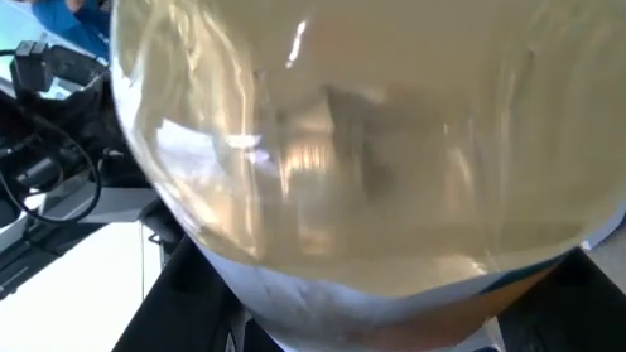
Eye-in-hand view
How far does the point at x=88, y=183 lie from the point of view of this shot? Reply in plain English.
The point at x=88, y=183 sits about 43.6 centimeters away.
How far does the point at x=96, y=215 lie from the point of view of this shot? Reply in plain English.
The point at x=96, y=215 sits about 43.7 centimeters away.
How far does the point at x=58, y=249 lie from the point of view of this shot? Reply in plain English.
The point at x=58, y=249 sits about 48.3 centimeters away.
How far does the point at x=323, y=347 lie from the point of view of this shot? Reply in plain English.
The point at x=323, y=347 sits about 8.5 centimeters away.
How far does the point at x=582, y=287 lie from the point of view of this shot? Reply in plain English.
The point at x=582, y=287 sits about 7.7 centimeters away.
